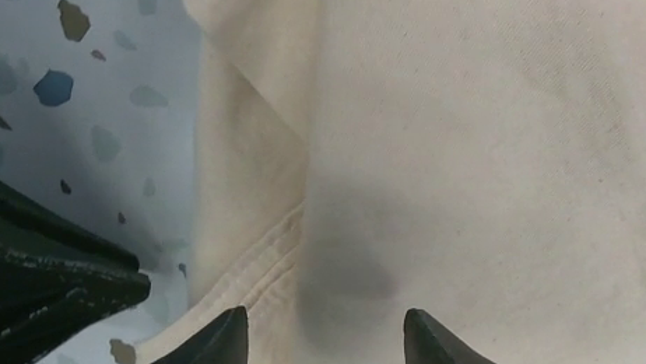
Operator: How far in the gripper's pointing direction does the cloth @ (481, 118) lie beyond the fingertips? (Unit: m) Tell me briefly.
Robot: Estimated 0.032m.
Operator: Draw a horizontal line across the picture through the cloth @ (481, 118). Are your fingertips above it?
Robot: No.
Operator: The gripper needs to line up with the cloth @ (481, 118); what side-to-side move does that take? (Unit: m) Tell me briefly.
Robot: Best guess: 0.039m to the right.
